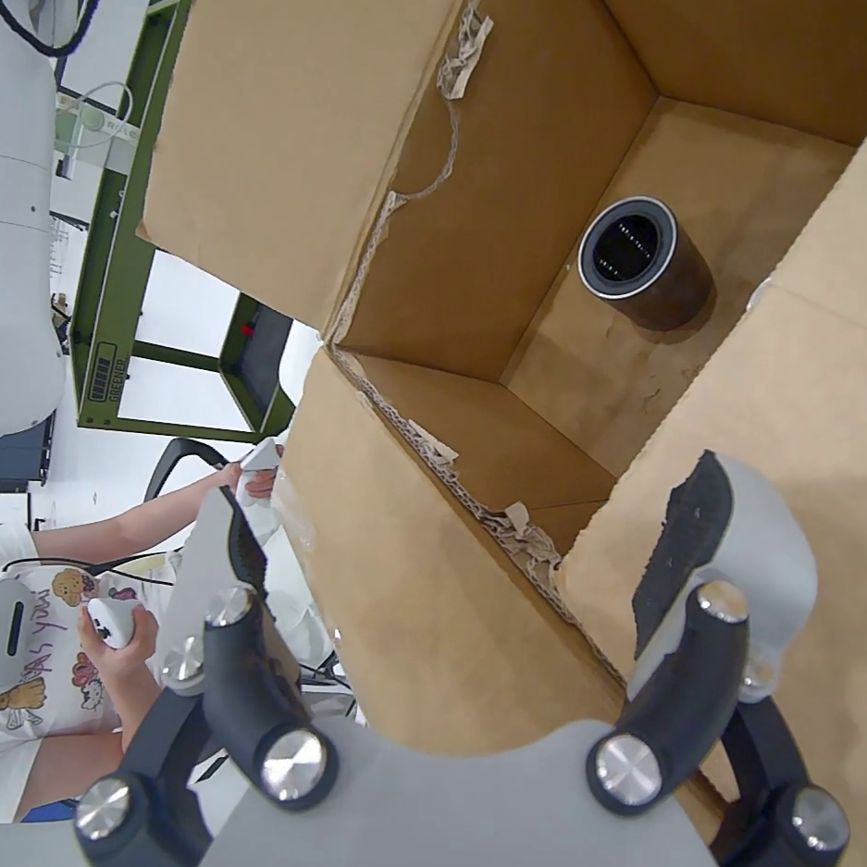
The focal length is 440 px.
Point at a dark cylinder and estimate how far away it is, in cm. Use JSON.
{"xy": [656, 275], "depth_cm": 20.6}
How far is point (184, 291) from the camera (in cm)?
240.6
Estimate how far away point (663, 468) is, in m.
0.113
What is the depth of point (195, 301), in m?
2.290
